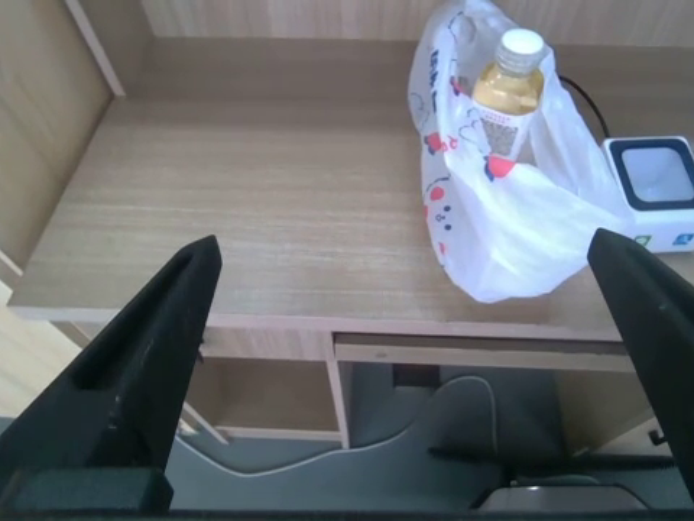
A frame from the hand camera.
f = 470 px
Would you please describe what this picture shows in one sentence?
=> Between two black gripper fingers, a wooden desk holds a white printed plastic bag with a bottle of yellowish liquid in it, next to a white device with a dark-framed square panel.
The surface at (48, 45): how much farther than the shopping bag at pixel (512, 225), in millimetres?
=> 161 mm
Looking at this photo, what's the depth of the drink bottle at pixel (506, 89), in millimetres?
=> 418 mm
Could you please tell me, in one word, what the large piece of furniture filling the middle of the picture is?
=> Desk
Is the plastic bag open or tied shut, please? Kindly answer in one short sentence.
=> The plastic bag is open at the top.
